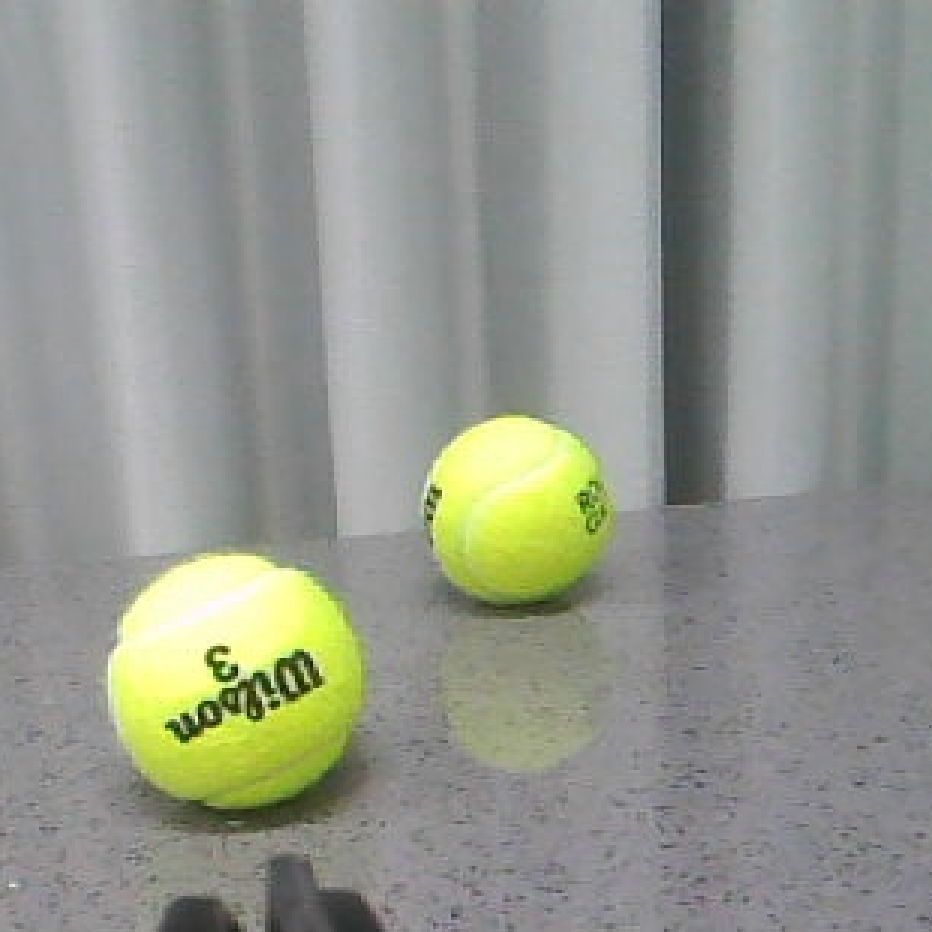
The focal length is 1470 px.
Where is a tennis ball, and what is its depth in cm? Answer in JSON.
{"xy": [239, 659], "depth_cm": 36.8}
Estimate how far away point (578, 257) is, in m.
0.639
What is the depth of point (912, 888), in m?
0.326
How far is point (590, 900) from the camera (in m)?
0.335
